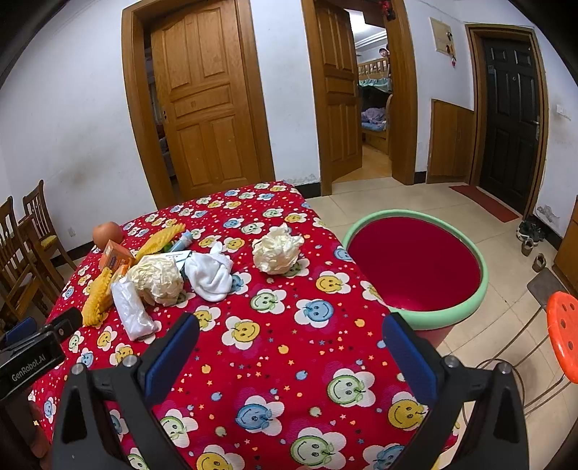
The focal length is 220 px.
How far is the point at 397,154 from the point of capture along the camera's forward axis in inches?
73.90

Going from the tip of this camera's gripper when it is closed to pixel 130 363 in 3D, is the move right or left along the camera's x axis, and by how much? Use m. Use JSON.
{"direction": "left", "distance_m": 0.061}

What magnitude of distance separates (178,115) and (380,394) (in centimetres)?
205.8

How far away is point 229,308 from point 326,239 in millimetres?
163

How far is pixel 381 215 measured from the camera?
1.235 ft

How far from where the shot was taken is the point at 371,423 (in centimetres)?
11.6

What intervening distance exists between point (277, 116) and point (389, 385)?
159.8cm

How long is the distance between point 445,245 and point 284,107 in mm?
1417

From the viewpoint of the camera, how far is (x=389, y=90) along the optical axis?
96.76 inches

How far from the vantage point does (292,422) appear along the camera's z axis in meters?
0.127

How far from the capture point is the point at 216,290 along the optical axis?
0.234 m

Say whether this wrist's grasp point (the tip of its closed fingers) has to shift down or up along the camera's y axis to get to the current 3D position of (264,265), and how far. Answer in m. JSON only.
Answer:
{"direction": "up", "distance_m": 0.021}

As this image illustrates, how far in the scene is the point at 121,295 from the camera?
18.5 cm

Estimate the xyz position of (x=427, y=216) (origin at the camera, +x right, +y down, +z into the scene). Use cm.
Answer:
(25.7, -6.4, 35.2)

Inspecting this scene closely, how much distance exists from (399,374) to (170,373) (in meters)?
0.164

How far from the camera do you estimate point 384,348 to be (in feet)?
0.544

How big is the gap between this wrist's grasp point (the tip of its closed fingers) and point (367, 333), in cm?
9.4

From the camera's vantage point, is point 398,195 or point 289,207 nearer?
point 289,207

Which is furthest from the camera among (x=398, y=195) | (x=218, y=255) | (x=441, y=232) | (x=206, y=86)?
(x=398, y=195)

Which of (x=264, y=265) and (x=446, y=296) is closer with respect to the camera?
(x=264, y=265)

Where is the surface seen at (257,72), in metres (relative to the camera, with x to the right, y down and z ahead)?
(-0.213, -1.201, 1.118)

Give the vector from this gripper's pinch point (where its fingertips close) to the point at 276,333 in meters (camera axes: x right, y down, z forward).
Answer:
(-0.013, 0.040, 0.067)

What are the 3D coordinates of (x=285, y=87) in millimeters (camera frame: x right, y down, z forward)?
(-25, -1122, 1220)

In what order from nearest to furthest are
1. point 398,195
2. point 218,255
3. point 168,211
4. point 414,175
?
point 218,255 → point 168,211 → point 398,195 → point 414,175

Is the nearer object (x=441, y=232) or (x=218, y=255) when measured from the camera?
(x=218, y=255)

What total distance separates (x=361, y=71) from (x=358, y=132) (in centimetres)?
235.9

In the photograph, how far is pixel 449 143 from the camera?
1.615m
